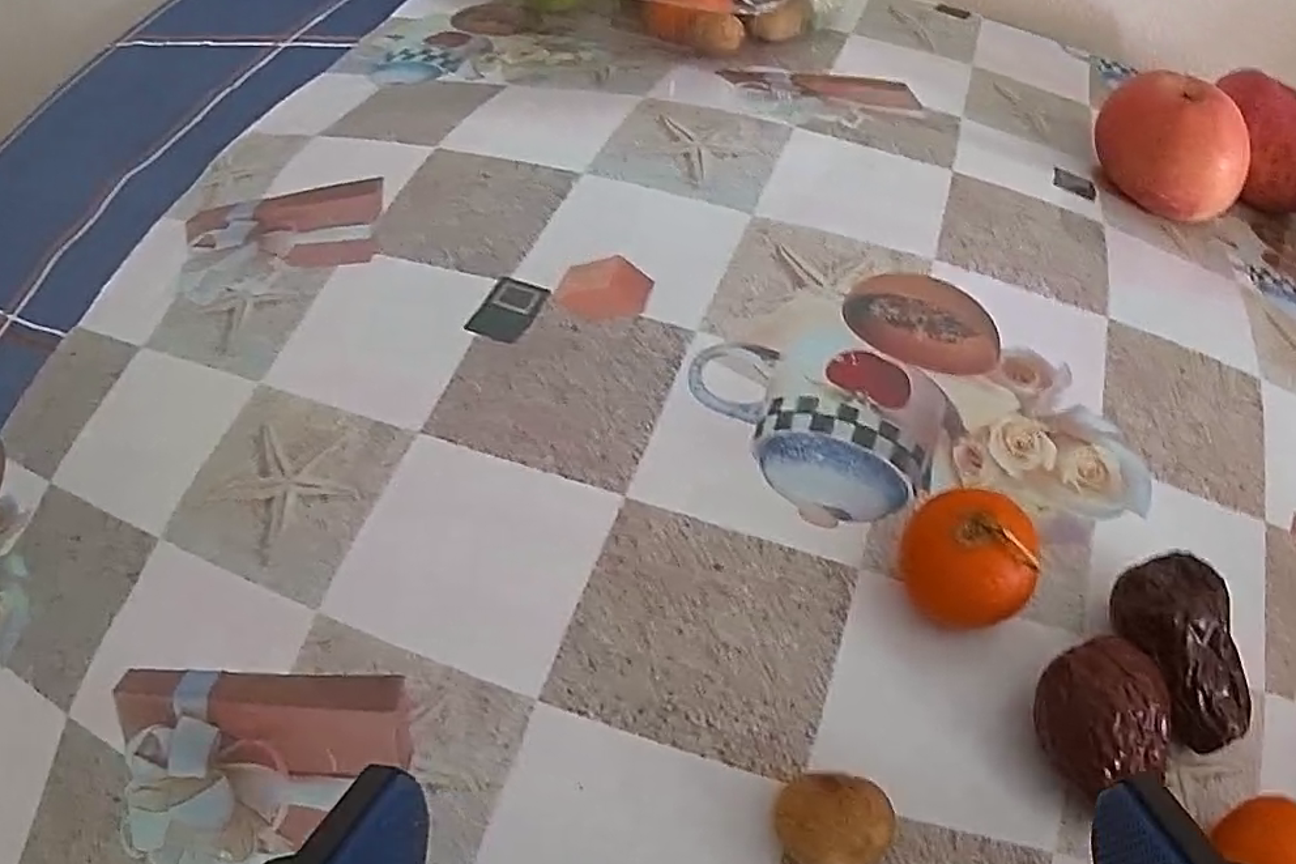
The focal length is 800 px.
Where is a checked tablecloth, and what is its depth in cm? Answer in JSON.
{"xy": [506, 558], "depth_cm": 20.5}
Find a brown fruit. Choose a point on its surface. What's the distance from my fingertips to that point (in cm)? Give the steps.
Where the fingertips would meet: pixel (750, 744), depth: about 13.1 cm
Brown fruit: pixel (835, 822), depth: about 16.1 cm
Forward = object depth - fingertip depth = 16.1 - 13.1 = 3.0 cm
Right of the fingertips: about 1.8 cm
Down from the fingertips: about 2.6 cm
Total distance = sqrt(forward^2 + right^2 + down^2) = sqrt(3.0^2 + 1.8^2 + 2.6^2) = 4.4 cm
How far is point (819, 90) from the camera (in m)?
0.33
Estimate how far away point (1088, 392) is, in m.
0.25
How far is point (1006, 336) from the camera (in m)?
0.26
